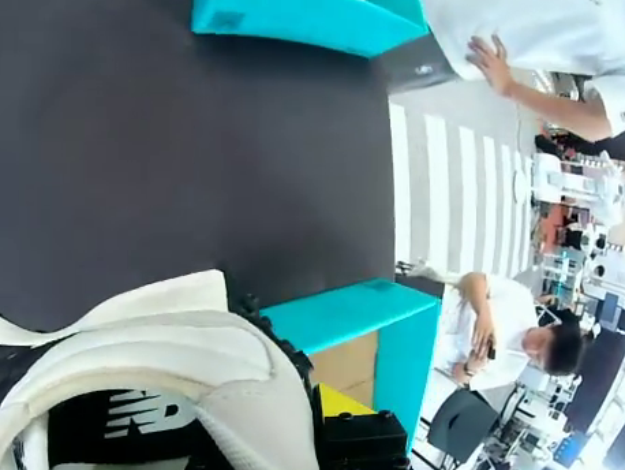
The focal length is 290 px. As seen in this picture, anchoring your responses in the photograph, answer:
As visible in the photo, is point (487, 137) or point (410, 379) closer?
point (410, 379)

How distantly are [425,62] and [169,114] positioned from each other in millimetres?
634

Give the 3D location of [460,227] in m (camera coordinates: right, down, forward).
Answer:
(1.115, -0.090, 1.974)

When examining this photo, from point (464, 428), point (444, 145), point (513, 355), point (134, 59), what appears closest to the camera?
point (134, 59)

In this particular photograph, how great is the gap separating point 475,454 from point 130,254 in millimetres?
2264

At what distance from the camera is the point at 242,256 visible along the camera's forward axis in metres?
0.38

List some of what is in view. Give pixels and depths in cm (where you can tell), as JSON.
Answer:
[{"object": "white shoe", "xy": [118, 394]}, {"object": "table", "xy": [118, 149], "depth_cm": 27.9}]

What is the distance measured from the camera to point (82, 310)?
0.27 m

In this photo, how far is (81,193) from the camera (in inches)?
10.22

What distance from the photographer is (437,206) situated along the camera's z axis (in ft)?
5.89

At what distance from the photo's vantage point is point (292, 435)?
0.214 feet

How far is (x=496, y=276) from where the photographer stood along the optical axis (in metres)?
1.11

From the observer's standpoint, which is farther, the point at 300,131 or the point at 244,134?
the point at 300,131

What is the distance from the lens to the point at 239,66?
1.119 ft

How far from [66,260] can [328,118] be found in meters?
0.41

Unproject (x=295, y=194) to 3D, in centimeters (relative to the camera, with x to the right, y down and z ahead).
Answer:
(-2.4, -5.7, 40.6)

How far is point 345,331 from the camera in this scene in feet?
1.02

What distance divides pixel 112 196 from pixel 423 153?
1740 mm
